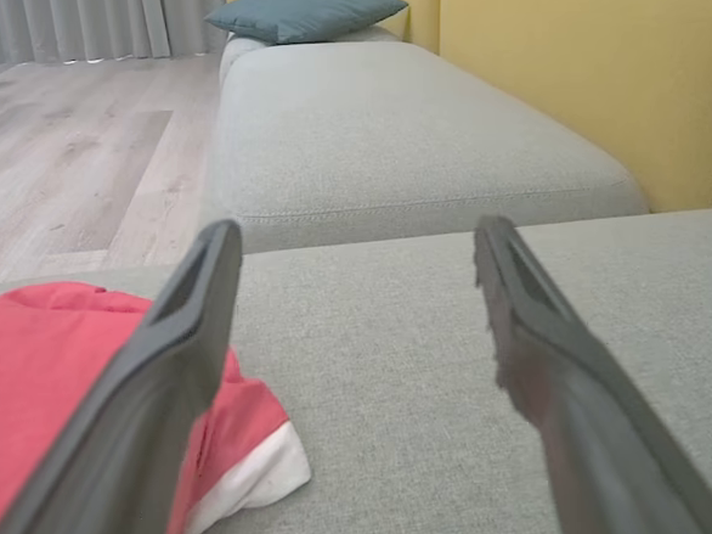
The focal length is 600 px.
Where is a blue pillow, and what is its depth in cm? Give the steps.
Location: (312, 11)
Opposite edges: (212, 23), (405, 2)
Apparent span = √((405 − 212)² + (23 − 2)²) = 194 px
Physical span ≈ 61.5 cm
Distance = focal length × physical span / apparent span = 600 × 61.5 / 194 = 190.2 cm
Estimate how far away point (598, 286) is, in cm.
41.8
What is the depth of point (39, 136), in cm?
210.8
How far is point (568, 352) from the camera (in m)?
0.074
